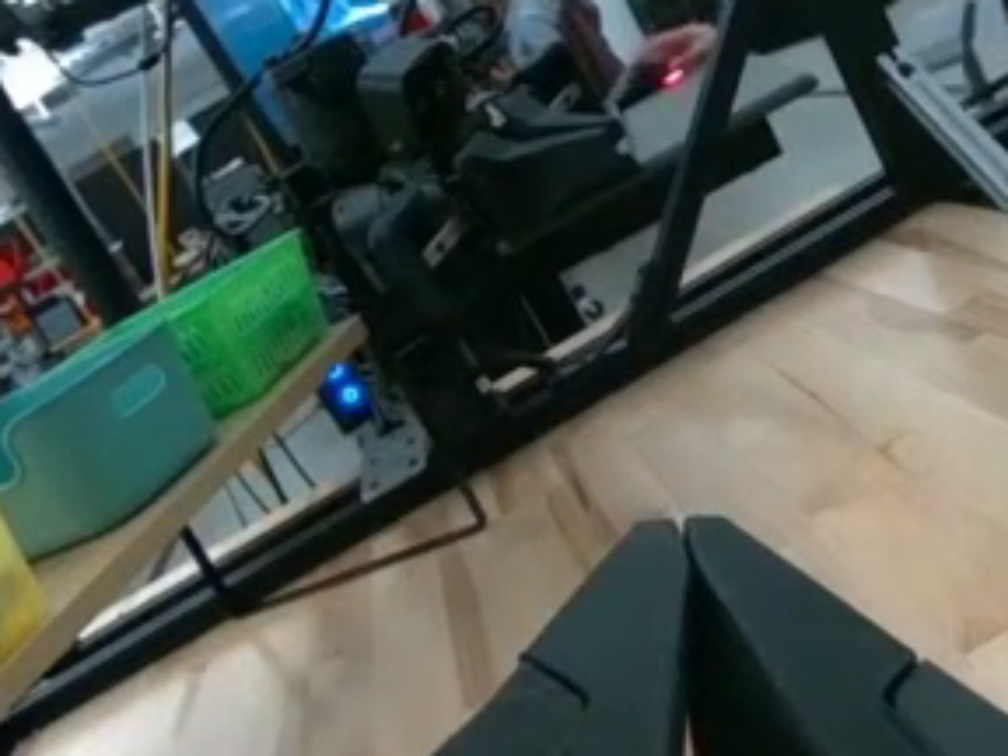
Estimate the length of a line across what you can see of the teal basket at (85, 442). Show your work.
True span: about 6.5 cm
Edges: (55, 372), (135, 508)
Span in pixels = sqrt((135 - 55)^2 + (508 - 372)^2) = 158 px
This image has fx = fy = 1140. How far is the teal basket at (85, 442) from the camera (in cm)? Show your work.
Depth = focal length * true span / span in pixels = 1140 * 6.5 / 158 = 46.9 cm
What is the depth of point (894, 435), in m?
0.52
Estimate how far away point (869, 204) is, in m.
0.79
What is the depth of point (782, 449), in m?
0.57
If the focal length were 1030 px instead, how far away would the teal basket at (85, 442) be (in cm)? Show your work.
Depth = focal length * true span / span in pixels = 1030 * 6.5 / 158 = 42.4 cm
